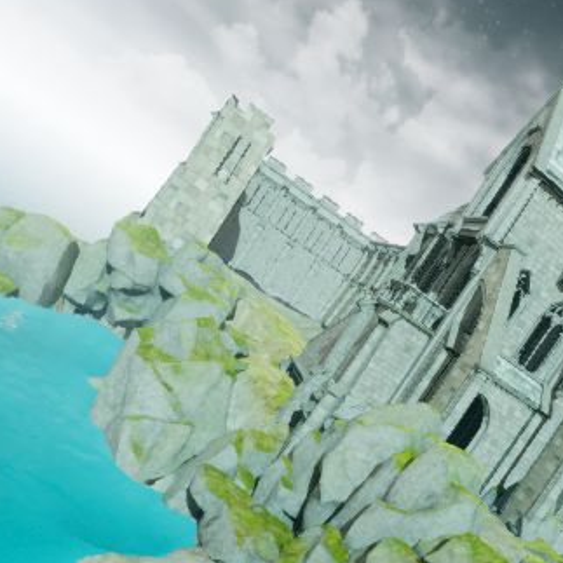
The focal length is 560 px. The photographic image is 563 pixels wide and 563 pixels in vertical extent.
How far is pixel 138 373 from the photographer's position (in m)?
28.3

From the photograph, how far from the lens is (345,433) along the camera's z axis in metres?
23.0

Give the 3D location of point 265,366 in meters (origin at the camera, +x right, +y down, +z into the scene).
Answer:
(-0.81, 5.37, 34.30)

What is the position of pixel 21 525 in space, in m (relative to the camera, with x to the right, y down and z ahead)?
(-9.70, 9.33, 21.58)

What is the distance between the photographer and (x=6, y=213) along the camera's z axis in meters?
45.4

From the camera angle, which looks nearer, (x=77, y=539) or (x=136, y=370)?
(x=77, y=539)

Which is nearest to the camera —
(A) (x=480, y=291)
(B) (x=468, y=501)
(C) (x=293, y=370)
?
(B) (x=468, y=501)

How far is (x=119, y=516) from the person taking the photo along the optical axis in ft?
81.7

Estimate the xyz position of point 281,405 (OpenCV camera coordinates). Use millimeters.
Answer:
(120, 7134, 31399)

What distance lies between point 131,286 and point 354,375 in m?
23.5

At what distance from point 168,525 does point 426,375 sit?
1411cm

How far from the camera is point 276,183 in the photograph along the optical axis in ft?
204

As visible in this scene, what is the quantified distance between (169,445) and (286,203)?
39510mm

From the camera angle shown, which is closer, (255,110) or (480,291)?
(480,291)

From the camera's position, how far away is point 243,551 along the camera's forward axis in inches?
803

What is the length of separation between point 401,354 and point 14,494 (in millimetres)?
18236

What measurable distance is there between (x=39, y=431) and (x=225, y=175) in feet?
89.2

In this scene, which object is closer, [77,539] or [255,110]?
[77,539]

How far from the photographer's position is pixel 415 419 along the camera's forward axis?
2249 centimetres

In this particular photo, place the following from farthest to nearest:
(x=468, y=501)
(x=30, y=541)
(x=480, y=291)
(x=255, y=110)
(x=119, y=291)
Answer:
(x=255, y=110)
(x=119, y=291)
(x=480, y=291)
(x=30, y=541)
(x=468, y=501)

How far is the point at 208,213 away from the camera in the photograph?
48.5m

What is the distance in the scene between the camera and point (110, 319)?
152 ft

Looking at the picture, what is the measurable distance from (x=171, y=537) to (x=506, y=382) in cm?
1855
